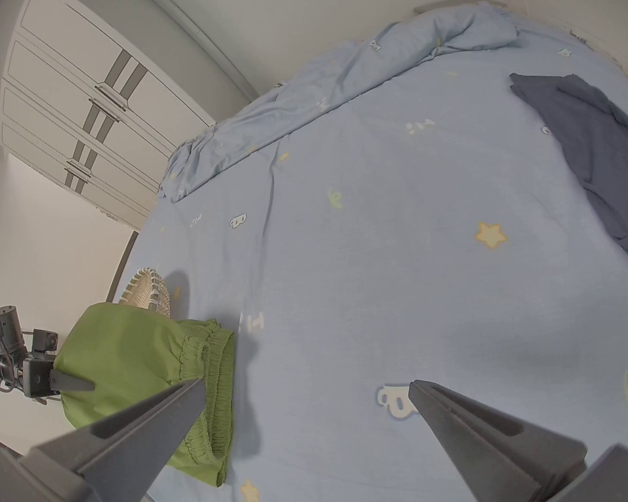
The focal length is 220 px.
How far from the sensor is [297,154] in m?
0.496

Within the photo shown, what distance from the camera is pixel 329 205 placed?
35.9 centimetres

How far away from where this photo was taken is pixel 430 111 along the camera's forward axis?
35.8 cm

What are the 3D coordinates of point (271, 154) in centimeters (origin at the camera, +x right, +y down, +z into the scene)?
(-11.0, -25.6, 56.3)

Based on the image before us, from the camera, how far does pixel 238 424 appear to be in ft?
0.790

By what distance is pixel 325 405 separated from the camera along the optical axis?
20.9 centimetres

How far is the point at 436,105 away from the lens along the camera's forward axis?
360mm

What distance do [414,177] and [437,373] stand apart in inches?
10.11

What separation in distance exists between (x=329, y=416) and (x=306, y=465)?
6.5 centimetres

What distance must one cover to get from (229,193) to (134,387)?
50.2cm

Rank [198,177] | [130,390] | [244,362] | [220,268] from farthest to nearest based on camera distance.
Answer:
[198,177] → [220,268] → [244,362] → [130,390]

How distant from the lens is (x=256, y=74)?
4.213 feet

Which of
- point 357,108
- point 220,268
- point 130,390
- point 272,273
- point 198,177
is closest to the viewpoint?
point 130,390

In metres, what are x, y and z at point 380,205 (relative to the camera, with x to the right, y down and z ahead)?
(0.094, -0.064, 0.309)

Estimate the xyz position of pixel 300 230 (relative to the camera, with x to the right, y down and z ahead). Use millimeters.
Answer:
(-22, -33, 363)

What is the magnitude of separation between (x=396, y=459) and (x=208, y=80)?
1.680 metres

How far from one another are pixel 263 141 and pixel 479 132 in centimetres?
54.8

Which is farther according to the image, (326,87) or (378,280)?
(326,87)

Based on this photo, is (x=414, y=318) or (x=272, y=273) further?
(x=272, y=273)

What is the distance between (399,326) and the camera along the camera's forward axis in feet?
0.717

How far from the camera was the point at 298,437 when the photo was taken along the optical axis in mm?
200

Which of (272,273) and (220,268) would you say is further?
(220,268)

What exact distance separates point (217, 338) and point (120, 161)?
5.657ft
